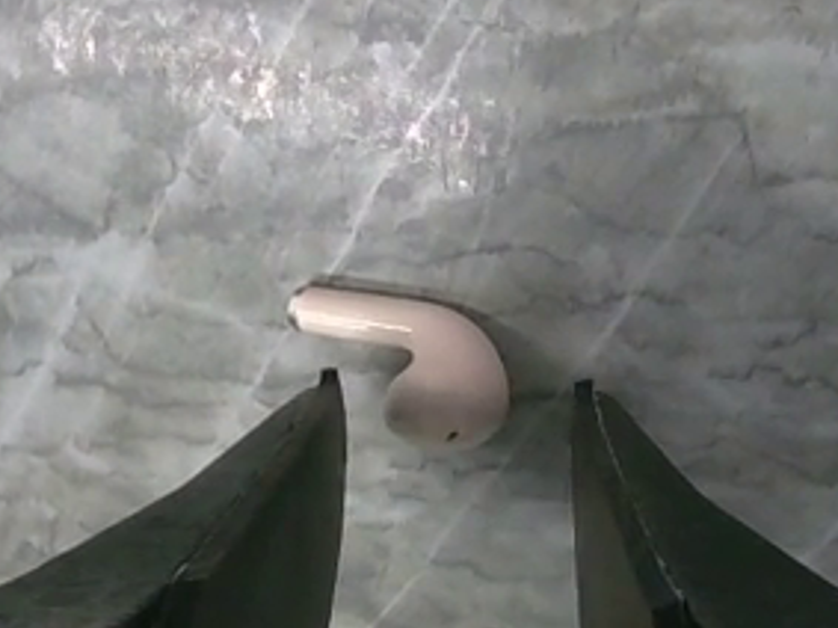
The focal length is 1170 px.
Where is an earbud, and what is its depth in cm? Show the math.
Location: (451, 395)
Edge pixels: (353, 290), (489, 435)
Size in pixels = sqrt((489 - 353)^2 + (435 - 290)^2) = 199 px
Actual size ≈ 2.6 cm
Depth = focal length * actual size / size in pixels = 1170 * 2.6 / 199 = 15.3 cm
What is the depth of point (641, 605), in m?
0.081
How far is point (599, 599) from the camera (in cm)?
11.2
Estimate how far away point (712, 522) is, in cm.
9.8
